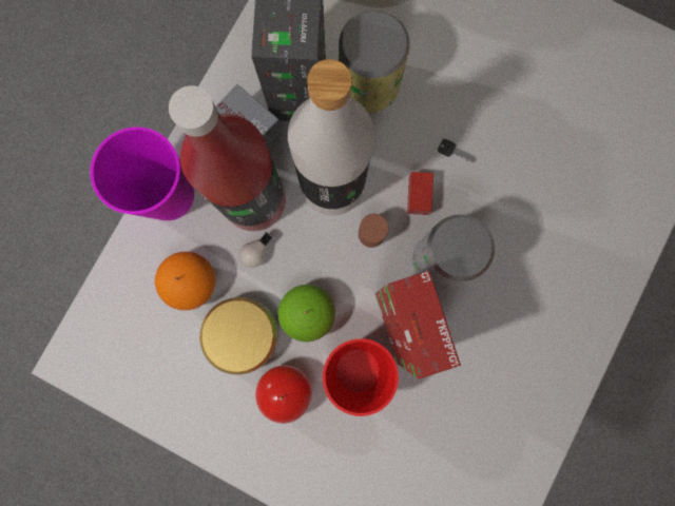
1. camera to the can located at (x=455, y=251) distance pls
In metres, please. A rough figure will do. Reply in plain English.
Somewhere near 0.56 m.
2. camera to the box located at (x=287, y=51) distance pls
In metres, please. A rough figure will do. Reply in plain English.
Somewhere near 0.53 m.
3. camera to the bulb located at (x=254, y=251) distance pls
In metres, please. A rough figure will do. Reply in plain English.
Somewhere near 0.66 m.
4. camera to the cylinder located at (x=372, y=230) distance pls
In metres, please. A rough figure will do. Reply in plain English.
Somewhere near 0.64 m.
